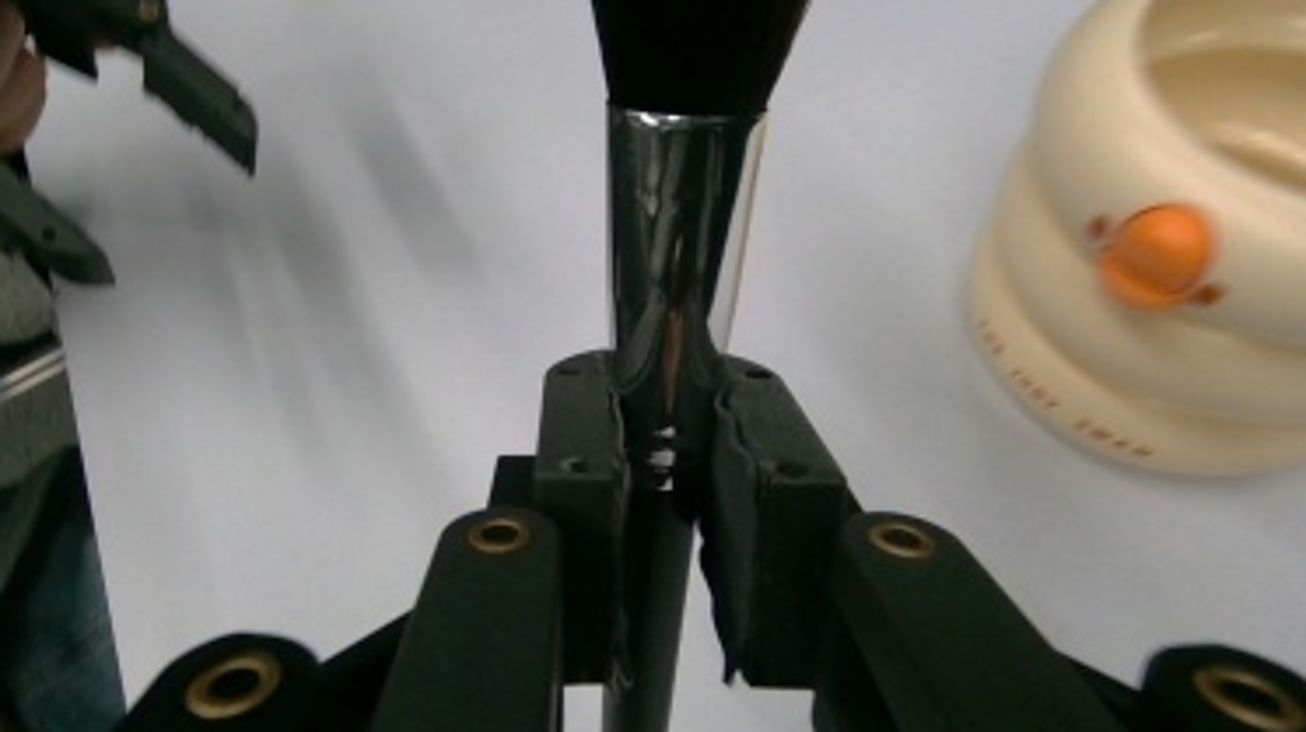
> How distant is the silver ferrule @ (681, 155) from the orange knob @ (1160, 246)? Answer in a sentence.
The orange knob @ (1160, 246) and the silver ferrule @ (681, 155) are 12 centimetres apart.
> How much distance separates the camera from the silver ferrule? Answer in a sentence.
The distance between the lens and the silver ferrule is 8 centimetres.
